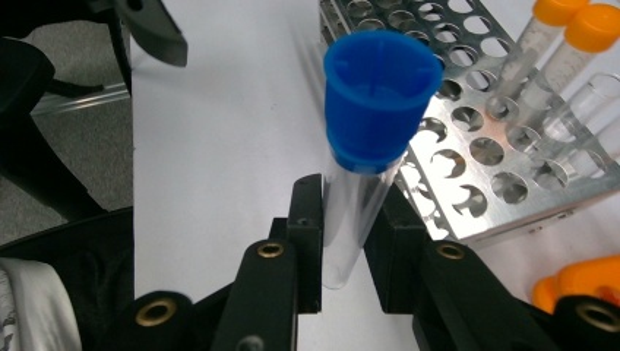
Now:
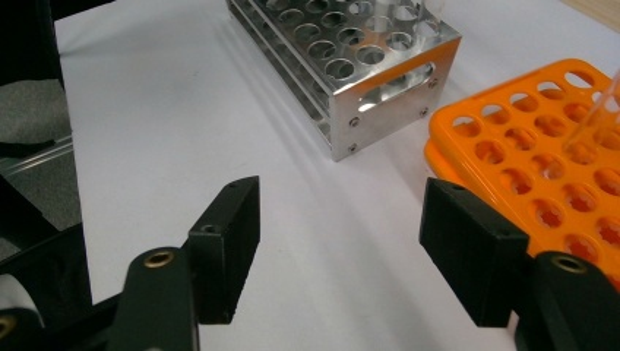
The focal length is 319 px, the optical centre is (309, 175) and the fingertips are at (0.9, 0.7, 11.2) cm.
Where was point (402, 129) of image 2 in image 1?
[504, 242]
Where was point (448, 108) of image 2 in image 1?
[590, 266]
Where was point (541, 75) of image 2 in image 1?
out of view
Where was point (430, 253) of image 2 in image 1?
out of view
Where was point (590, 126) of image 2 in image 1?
out of view
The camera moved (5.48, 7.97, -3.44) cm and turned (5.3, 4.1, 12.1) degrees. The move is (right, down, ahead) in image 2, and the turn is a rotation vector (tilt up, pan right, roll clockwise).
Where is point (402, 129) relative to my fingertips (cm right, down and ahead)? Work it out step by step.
Same point in image 1: (504, 242)
Lens distortion: small
Corrected for the turn = (504, 242) rotated by (-5.3, -4.1, -12.1) degrees = (489, 230)
Parallax in y = 230 − 129 = 101 px
Pixels from centre = 230 − 175 = 55 px
Depth = (focal length × move down − pixels from centre × move ahead) ÷ parallax = (319 × 7.97 − 55 × (-3.44)) ÷ 101 = (2542.43 − (-189.2)) ÷ 101 = 2731.63 ÷ 101 = 27.0 cm
Right of the camera = (x − centre x) × depth ÷ focal length = (402 − 309) × 27.0 ÷ 319 = 7.9 cm
Down from the camera = (y − centre y) × depth ÷ focal length = (129 − 175) × 27.0 ÷ 319 = -3.9 cm
From the fingertips = (right, down, depth) − fingertips = (7.9, -3.9, 27.0) − (0.9, 0.7, 11.2) = (7.0, -4.6, 15.8) cm
If I closed now, would that point be between the fingertips? no
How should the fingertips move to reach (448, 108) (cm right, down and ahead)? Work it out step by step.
Same point in image 1: (590, 266)
Lens distortion: small
Corrected for the turn = (590, 266) rotated by (-5.3, -4.1, -12.1) degrees = (572, 235)
Parallax in y = 235 − 108 = 127 px
Pixels from centre = 235 − 175 = 60 px
Depth = (focal length × move down − pixels from centre × move ahead) ÷ parallax = (319 × 7.97 − 60 × (-3.44)) ÷ 127 = (2542.43 − (-206.4)) ÷ 127 = 2748.83 ÷ 127 = 21.6 cm
Right of the camera = (x − centre x) × depth ÷ focal length = (448 − 309) × 21.6 ÷ 319 = 9.4 cm
Down from the camera = (y − centre y) × depth ÷ focal length = (108 − 175) × 21.6 ÷ 319 = -4.5 cm
From the fingertips = (right, down, depth) − fingertips = (9.4, -4.5, 21.6) − (0.9, 0.7, 11.2) = (8.5, -5.2, 10.4) cm
If I closed now, would that point be between the fingertips? no
